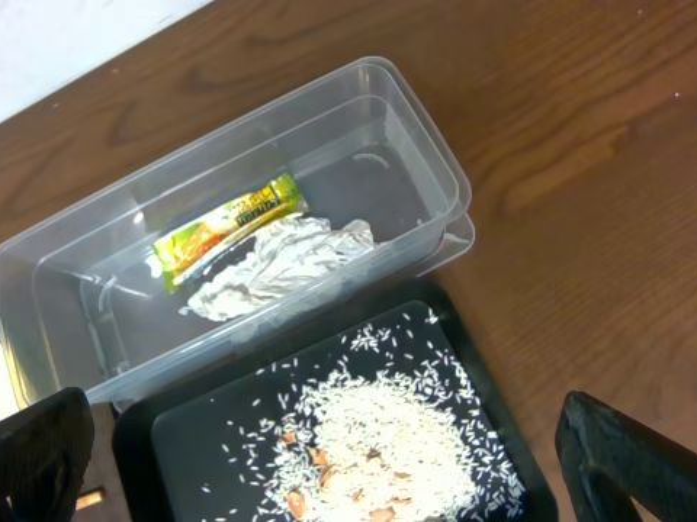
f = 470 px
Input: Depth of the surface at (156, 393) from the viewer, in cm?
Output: about 37.2 centimetres
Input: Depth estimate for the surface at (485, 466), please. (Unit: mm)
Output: about 338 millimetres
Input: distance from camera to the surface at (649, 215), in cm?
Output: about 37.4 centimetres
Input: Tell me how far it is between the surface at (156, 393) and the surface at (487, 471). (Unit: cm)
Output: about 25.9 centimetres
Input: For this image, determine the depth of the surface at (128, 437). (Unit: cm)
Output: about 35.7 centimetres
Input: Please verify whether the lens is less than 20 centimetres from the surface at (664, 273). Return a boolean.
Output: false
